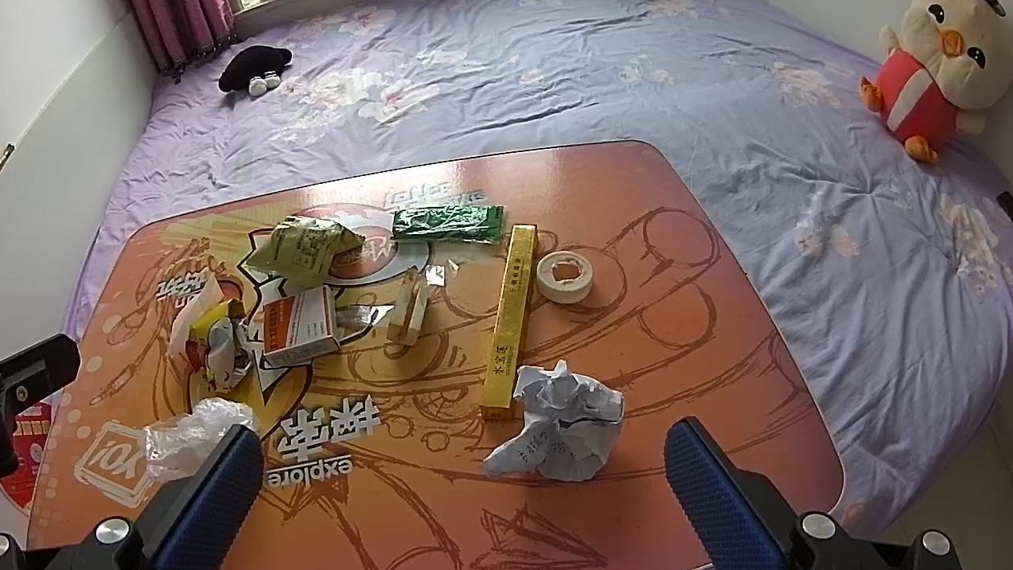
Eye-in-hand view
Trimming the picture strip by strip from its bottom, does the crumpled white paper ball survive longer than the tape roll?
no
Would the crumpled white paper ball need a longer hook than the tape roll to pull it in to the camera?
no
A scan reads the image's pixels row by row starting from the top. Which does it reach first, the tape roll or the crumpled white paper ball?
the tape roll
